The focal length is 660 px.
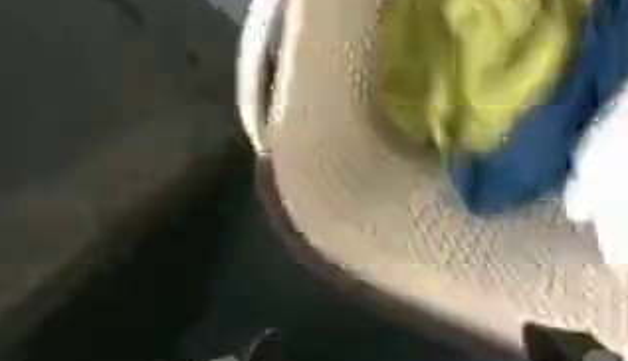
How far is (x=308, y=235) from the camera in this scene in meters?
0.48

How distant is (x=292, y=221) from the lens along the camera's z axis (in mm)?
469

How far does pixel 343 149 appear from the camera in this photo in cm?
50.7

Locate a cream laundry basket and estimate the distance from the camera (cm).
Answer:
(337,217), 49.8 cm

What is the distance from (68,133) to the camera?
489 millimetres

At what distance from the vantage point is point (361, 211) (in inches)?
20.11
